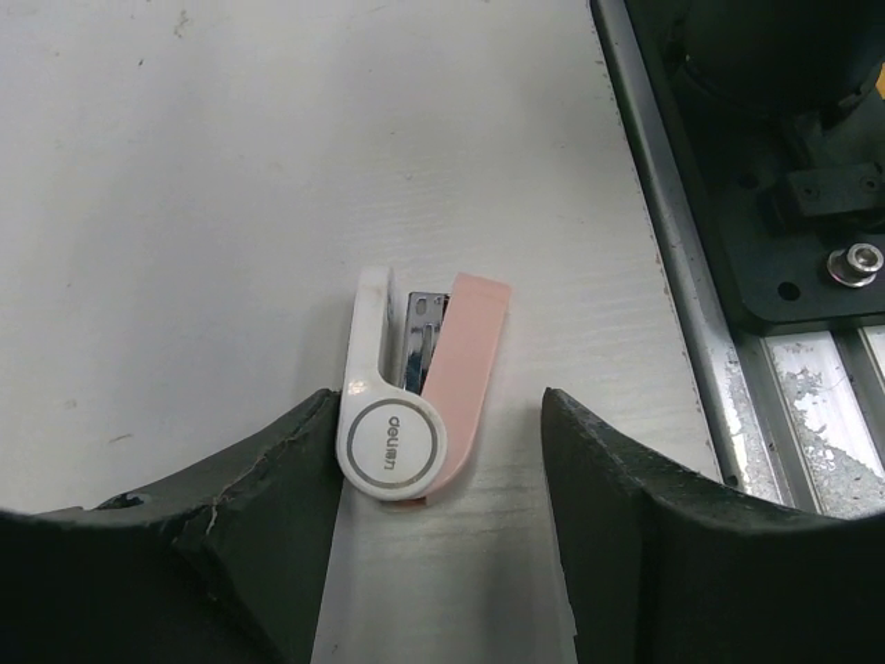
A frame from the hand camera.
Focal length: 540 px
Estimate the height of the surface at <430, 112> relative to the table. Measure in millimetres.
0

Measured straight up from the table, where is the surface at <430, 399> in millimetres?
25

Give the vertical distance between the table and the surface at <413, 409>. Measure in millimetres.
27

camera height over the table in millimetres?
151

